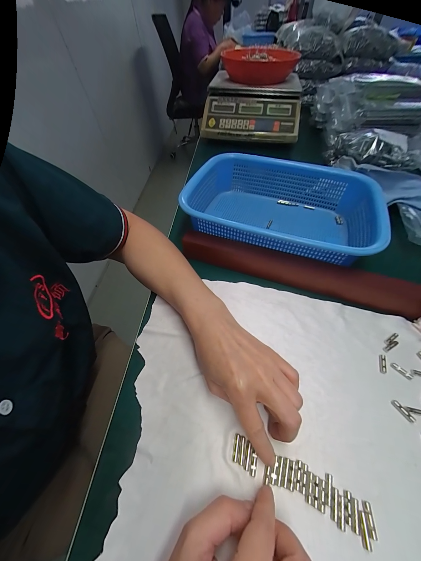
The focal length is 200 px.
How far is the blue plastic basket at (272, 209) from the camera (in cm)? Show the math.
Opposite edges: (183, 186), (390, 234)
True span ≈ 36.0 cm
Span in pixels = √((390 − 183)² + (234 − 186)²) = 212 px
Distance from the camera = focal length × true span ÷ span in pixels = 200 × 36.0 ÷ 212 = 34.0 cm
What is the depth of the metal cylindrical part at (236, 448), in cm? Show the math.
Opposite edges: (237, 433), (235, 463)
True span ≈ 2.7 cm
Span in pixels = √((237 − 235)² + (463 − 433)²) = 30 px
Distance from the camera = focal length × true span ÷ span in pixels = 200 × 2.7 ÷ 30 = 18.0 cm
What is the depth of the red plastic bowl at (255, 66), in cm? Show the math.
Opposite edges: (220, 58), (300, 58)
True span ≈ 21.0 cm
Span in pixels = 300 − 220 = 80 px
Distance from the camera = focal length × true span ÷ span in pixels = 200 × 21.0 ÷ 80 = 52.5 cm
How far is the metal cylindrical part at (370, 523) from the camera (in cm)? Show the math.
Opposite edges: (365, 500), (374, 541)
True span ≈ 3.2 cm
Span in pixels = √((374 − 365)² + (541 − 500)²) = 42 px
Distance from the camera = focal length × true span ÷ span in pixels = 200 × 3.2 ÷ 42 = 15.2 cm
